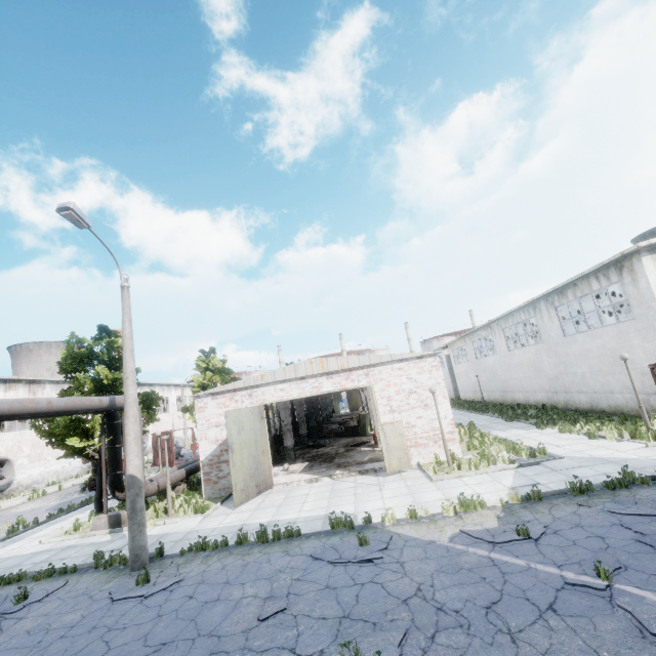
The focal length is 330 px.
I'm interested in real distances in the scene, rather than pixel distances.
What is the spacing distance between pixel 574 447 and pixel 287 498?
40.1 ft

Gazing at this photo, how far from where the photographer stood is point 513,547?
7.11 m

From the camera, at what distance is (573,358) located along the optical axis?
21016 millimetres

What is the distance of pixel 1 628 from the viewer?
745 cm

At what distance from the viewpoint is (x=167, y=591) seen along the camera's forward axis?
25.6 ft

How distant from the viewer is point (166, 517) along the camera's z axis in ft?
46.1

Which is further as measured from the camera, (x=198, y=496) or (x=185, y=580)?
(x=198, y=496)

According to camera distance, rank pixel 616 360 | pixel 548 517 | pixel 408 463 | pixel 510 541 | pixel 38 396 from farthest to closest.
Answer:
pixel 38 396, pixel 616 360, pixel 408 463, pixel 548 517, pixel 510 541

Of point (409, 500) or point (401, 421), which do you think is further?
point (401, 421)

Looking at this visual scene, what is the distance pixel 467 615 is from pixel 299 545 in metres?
4.95

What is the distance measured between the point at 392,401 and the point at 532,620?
11095mm

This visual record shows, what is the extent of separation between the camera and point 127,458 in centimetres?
982

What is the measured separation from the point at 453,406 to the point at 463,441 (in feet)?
67.1

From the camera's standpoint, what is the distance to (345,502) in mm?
11883

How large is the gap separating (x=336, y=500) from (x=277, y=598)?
5.82m

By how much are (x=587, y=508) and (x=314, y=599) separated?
7091 mm

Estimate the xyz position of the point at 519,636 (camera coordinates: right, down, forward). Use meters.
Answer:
(2.79, 4.50, 4.79)

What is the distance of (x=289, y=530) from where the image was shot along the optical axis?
9.67 metres

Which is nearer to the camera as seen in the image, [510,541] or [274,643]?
[274,643]

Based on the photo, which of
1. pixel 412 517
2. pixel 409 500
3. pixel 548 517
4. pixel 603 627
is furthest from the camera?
pixel 409 500

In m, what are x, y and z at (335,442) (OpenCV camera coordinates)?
(0.62, 9.20, 26.41)

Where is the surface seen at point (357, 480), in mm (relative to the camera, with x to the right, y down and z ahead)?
(1300, 6776, 14602)

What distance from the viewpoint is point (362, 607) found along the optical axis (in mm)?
6031
